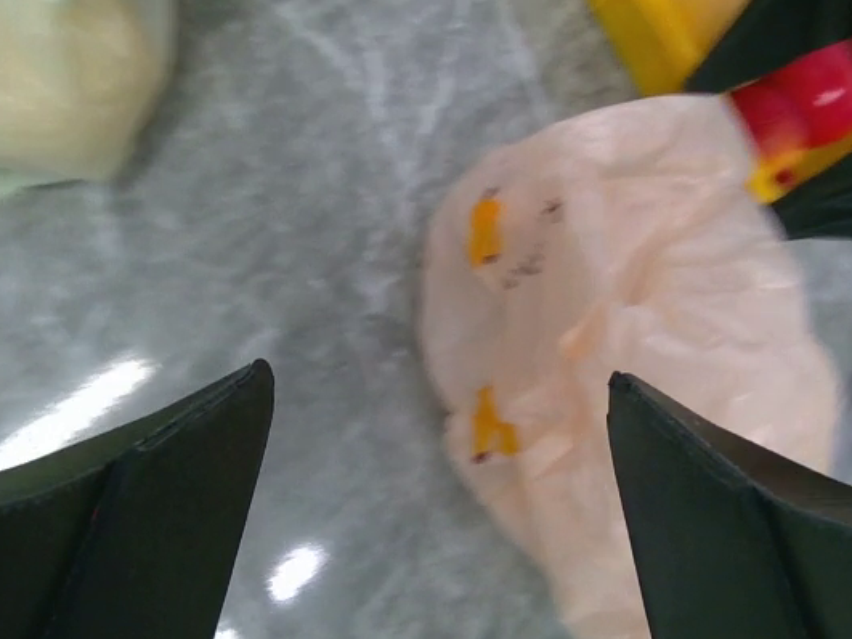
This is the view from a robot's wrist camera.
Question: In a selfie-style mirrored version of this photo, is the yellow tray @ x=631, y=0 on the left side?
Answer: yes

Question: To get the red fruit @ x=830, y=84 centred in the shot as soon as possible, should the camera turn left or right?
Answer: right

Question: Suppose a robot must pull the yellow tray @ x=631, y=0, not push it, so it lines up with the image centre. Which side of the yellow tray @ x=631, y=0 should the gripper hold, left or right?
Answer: left

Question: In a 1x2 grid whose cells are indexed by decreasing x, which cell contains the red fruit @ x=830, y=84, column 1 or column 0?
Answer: column 0

